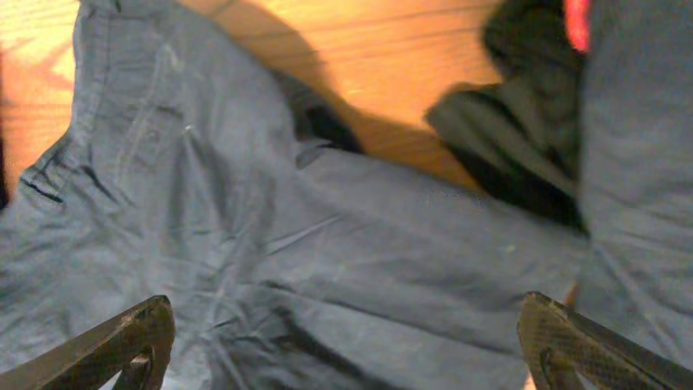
In three-dimensional space, how far apart are the surface at (x=431, y=278) and the surface at (x=118, y=118)? [millimeters] A rough figure will do. Answer in JSON.
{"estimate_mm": 335}

From the camera, how far is the surface at (x=614, y=79)? [millimeters] A rough figure will do. Answer in JSON.
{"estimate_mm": 214}

I want to know how far the surface at (x=570, y=140) is from the camera. [millimeters] A rough figure will do. Answer in JSON.
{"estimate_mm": 236}

